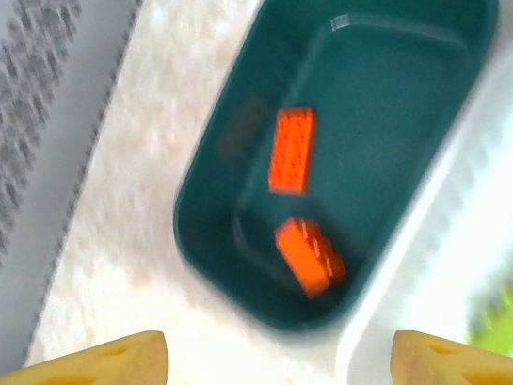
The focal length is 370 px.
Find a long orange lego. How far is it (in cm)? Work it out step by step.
Position in the image: (296, 122)
Edge pixels: (286, 193), (298, 108)
Size in pixels = sqrt((298 - 286)^2 + (193 - 108)^2) = 86 px
Physical size ≈ 7.1 cm
Depth = focal length * physical size / size in pixels = 370 * 7.1 / 86 = 30.5 cm
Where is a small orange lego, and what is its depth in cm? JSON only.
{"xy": [307, 251], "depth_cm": 25.9}
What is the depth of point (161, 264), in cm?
38.4
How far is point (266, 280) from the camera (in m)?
0.295
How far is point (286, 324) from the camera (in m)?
0.233
